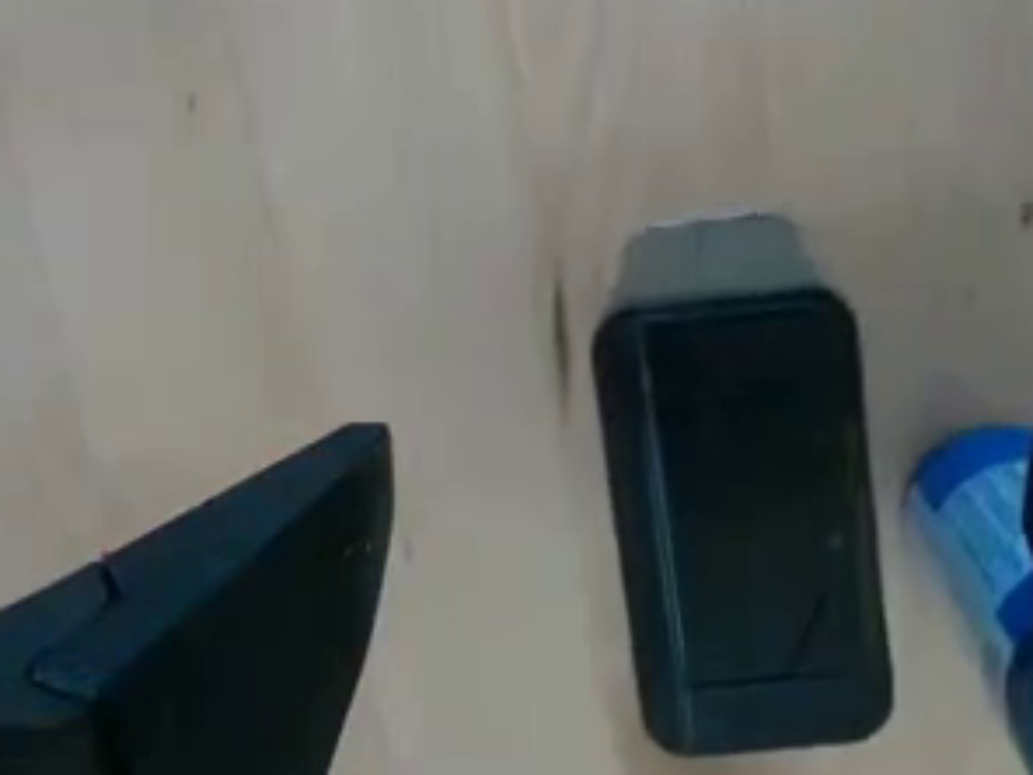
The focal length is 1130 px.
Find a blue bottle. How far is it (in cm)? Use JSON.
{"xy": [978, 528], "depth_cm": 17.7}
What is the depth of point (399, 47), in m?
0.208
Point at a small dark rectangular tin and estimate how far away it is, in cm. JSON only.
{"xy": [738, 480], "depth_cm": 13.2}
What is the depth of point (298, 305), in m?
0.216
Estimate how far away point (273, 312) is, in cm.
21.7
